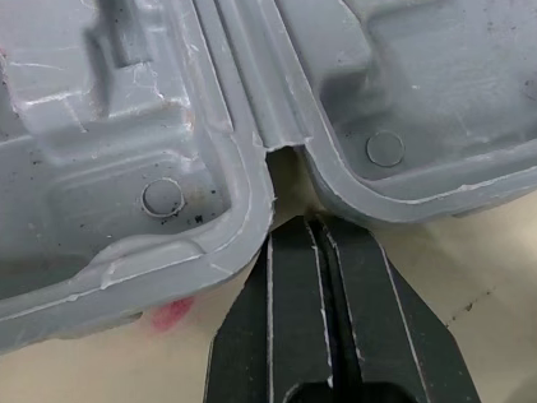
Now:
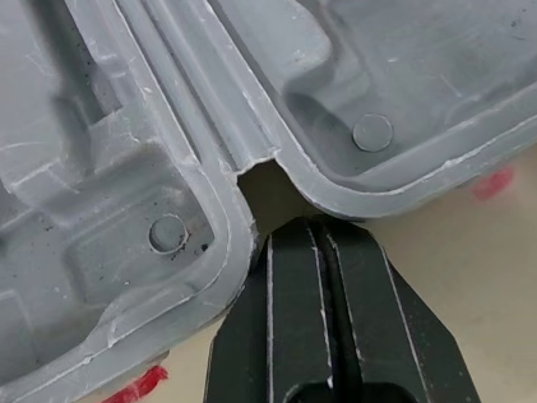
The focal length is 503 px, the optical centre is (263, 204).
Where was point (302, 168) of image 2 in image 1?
moved
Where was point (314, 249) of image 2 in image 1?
on the gripper
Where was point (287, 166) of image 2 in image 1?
moved
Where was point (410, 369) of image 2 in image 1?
on the gripper
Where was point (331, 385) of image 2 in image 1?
on the gripper
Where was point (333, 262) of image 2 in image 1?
on the gripper
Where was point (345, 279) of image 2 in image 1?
on the gripper
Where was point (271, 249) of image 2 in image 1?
on the gripper
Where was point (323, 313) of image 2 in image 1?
on the gripper
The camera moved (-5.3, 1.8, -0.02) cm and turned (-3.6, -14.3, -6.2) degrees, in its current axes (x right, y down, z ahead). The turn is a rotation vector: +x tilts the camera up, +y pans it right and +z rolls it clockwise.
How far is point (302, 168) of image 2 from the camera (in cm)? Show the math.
In image 1: it moved, so can't triangulate
Depth ≈ 8.1 cm
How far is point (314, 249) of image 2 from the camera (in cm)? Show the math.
In image 1: it moves with the camera, so can't triangulate
Depth ≈ 8.0 cm
